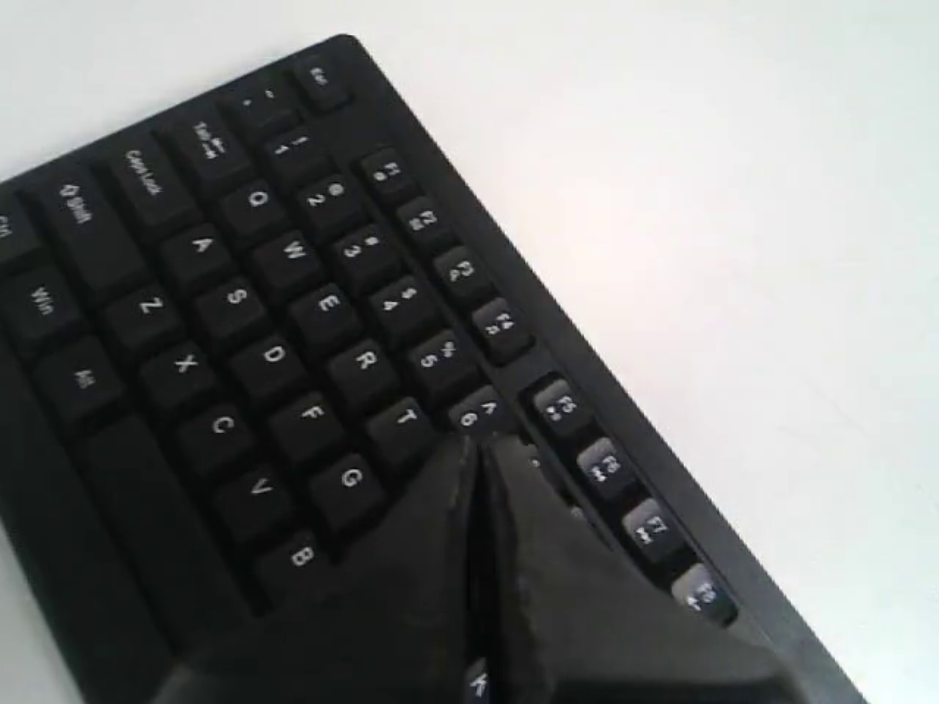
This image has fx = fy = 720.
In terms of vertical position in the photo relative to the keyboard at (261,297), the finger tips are further down.
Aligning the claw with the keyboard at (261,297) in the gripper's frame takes 56 mm left and 12 mm up.
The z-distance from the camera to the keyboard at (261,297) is 196 mm.
